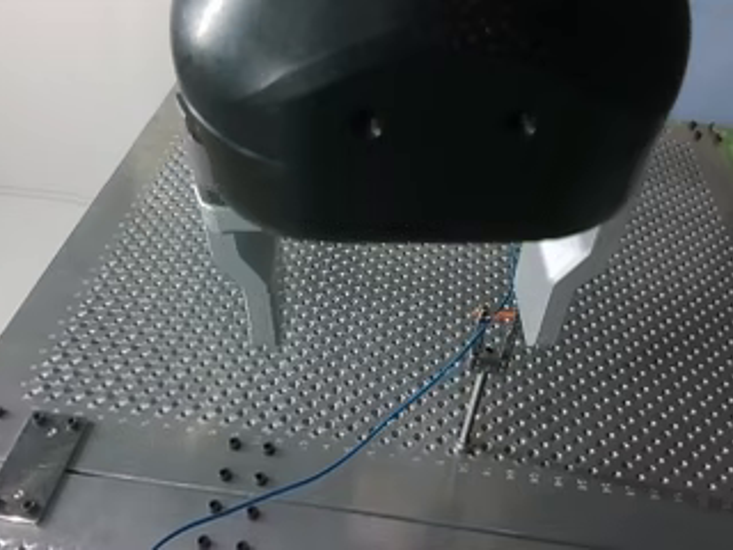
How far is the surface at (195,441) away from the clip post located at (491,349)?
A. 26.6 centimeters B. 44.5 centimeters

A

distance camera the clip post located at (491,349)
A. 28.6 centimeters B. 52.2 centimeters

B

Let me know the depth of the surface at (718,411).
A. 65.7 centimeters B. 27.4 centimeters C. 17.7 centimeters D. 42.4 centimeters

A

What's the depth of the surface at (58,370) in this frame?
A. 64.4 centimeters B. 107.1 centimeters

A

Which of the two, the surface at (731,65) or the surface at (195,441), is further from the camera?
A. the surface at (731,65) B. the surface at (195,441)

A

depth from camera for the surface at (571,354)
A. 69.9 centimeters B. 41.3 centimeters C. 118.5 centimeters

A

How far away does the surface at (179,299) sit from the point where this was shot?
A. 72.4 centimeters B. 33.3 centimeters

A

